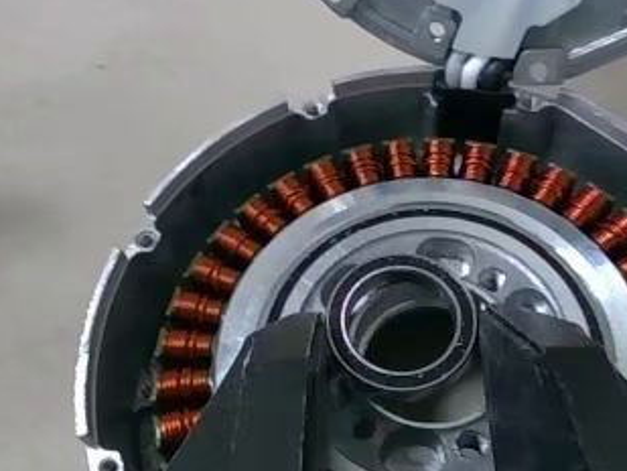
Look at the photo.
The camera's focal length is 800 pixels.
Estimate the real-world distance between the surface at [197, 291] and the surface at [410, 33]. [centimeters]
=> About 5.2 cm.
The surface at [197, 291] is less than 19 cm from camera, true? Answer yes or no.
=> Yes.
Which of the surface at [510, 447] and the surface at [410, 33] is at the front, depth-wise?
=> The surface at [510, 447].
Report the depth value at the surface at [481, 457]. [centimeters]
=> About 10.0 cm.
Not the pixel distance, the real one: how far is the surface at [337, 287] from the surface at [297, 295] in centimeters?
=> About 0.6 cm.
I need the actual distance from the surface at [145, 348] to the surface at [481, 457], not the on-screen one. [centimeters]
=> About 4.7 cm.
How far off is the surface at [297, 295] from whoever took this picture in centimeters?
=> About 10.9 cm.
